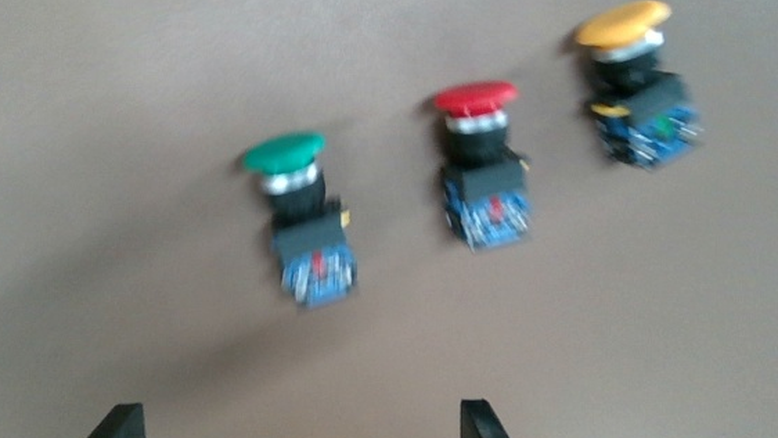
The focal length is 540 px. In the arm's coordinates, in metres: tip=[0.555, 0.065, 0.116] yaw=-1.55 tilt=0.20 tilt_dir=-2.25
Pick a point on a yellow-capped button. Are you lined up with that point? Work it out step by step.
Yellow-capped button: pixel (637, 82)
Going straight down, the gripper lands at: (279, 275)
Error right in the picture ≈ 0.178 m
Error up in the picture ≈ 0.095 m
Picture right, in the arm's axes = (cos(yaw), sin(yaw)) = (cos(-1.55), sin(-1.55)) = (0.021, -1.000)
Picture up, in the arm's axes = (-sin(yaw), cos(yaw)) = (1.000, 0.021)
Move = error right · picture right + error up · picture up = 0.178 · (0.021, -1.000) + 0.095 · (1.000, 0.021) = (0.099, -0.176) m
Target = tip + move = (0.555, 0.065) + (0.099, -0.176) = (0.654, -0.111) m
Distance to move = √(0.099² + (-0.176)²) = 0.202 m
Lined up (within 0.02 m)? 0.202 ≥ 0.02, so no
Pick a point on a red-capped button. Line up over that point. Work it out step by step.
Red-capped button: pixel (483, 172)
Going straight down, the gripper lands at: (279, 275)
Error right in the picture ≈ 0.097 m
Error up in the picture ≈ 0.054 m
Picture right, in the arm's axes = (cos(yaw), sin(yaw)) = (cos(-1.55), sin(-1.55)) = (0.021, -1.000)
Picture up, in the arm's axes = (-sin(yaw), cos(yaw)) = (1.000, 0.021)
Move = error right · picture right + error up · picture up = 0.097 · (0.021, -1.000) + 0.054 · (1.000, 0.021) = (0.056, -0.096) m
Target = tip + move = (0.555, 0.065) + (0.056, -0.096) = (0.611, -0.031) m
Distance to move = √(0.056² + (-0.096)²) = 0.111 m
Lined up before the move (within 0.02 m)? 0.111 ≥ 0.02, so no
